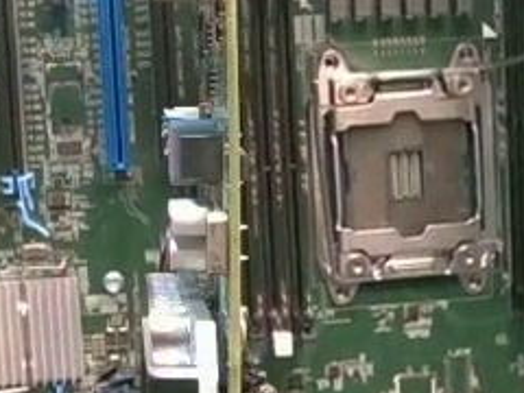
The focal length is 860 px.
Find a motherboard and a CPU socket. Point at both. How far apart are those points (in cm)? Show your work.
Motherboard: pixel (20, 103), depth: about 33.8 cm
CPU socket: pixel (402, 191), depth: about 34.8 cm
Offset in the image plane: about 15.7 cm
Depth offset = 34.8 - 33.8 = 1.0 cm
Straight-line distance = sqrt(offset in the image plane^2 + depth offset^2) = sqrt(15.7^2 + 1.0^2) = 15.7 cm
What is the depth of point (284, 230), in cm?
34.6
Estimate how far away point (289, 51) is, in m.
0.341
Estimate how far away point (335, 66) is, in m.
0.345
